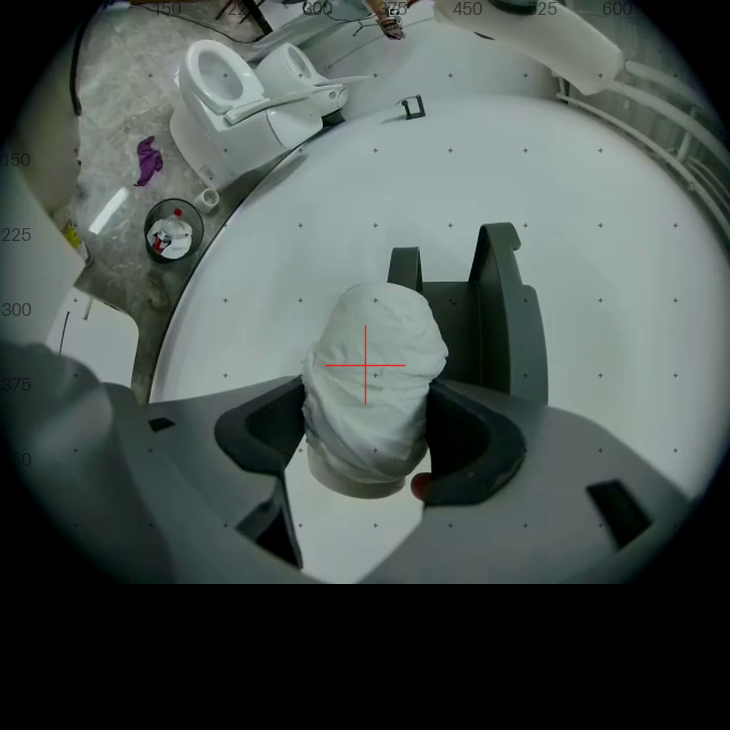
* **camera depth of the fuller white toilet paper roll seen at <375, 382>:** 7 centimetres
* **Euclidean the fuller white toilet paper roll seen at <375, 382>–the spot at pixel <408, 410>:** 2 centimetres
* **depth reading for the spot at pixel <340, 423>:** 6 centimetres
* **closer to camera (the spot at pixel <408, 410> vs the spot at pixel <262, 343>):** the spot at pixel <408, 410>
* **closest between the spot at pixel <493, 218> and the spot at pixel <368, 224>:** the spot at pixel <493, 218>
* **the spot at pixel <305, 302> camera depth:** 27 centimetres
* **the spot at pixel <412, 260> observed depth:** 14 centimetres
